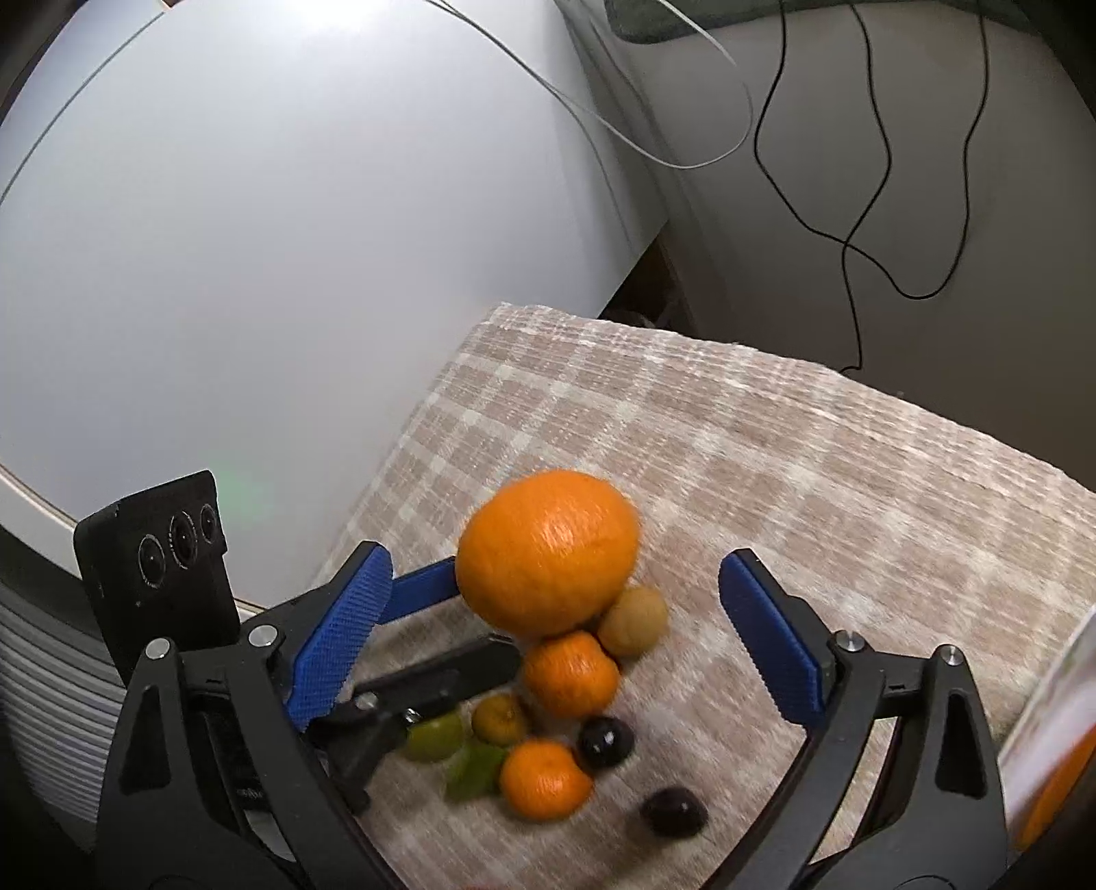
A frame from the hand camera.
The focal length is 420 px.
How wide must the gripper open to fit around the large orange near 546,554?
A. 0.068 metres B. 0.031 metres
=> A
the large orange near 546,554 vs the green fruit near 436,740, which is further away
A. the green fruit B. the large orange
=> A
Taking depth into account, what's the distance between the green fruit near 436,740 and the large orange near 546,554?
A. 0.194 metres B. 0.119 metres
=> B
